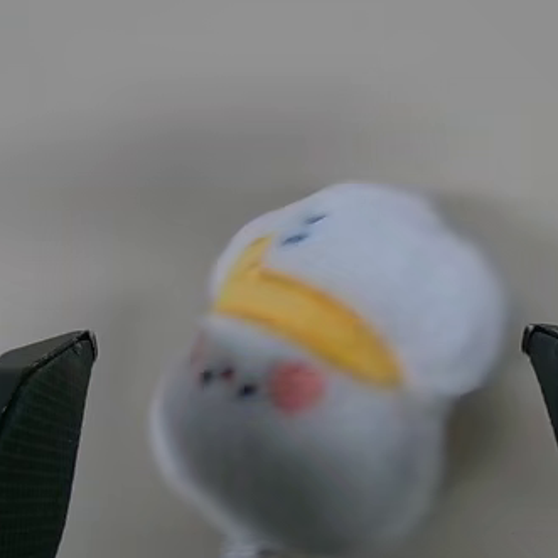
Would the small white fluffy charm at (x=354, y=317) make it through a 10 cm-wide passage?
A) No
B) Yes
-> B
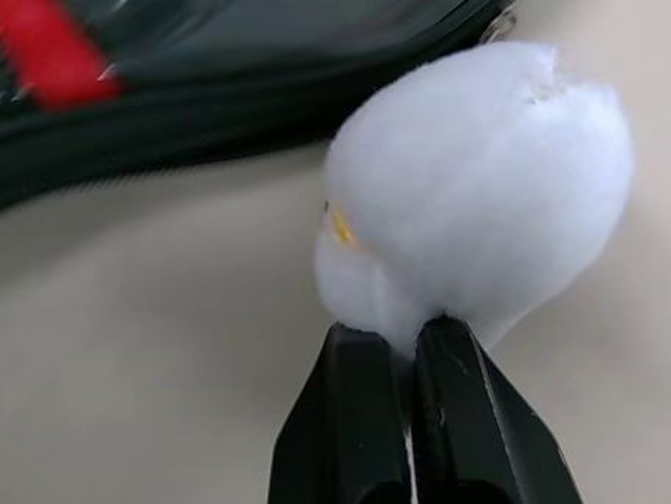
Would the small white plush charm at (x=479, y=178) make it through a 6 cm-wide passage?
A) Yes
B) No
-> A
